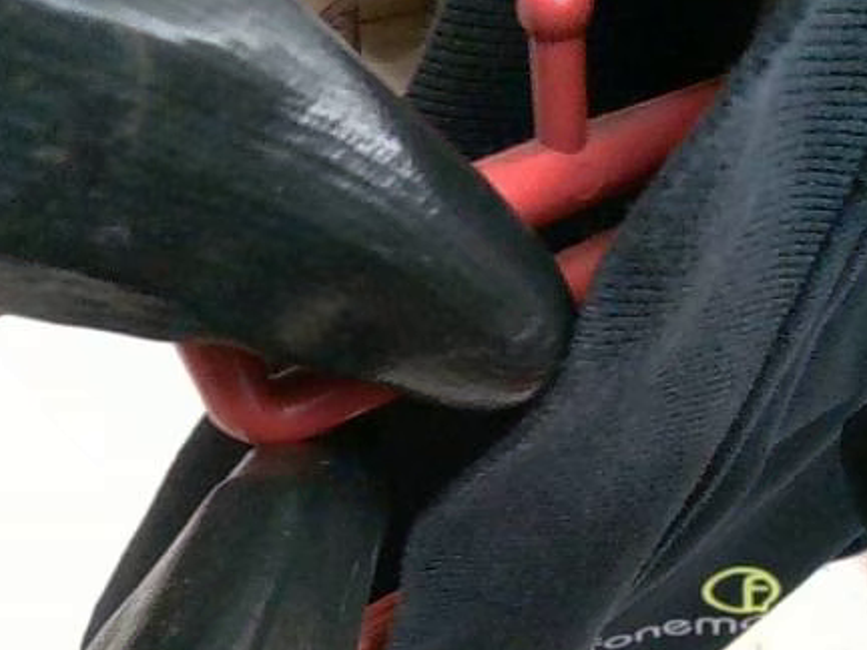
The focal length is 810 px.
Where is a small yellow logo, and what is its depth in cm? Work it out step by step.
Pixel: (741, 592)
Endpoints: (701, 590), (781, 590)
Size in pixels = 781 - 701 = 80 px
Actual size ≈ 2.1 cm
Distance from the camera = focal length * actual size / size in pixels = 810 * 2.1 / 80 = 21.3 cm
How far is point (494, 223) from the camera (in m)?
0.065
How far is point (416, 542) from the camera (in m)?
0.092
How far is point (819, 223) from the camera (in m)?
0.089
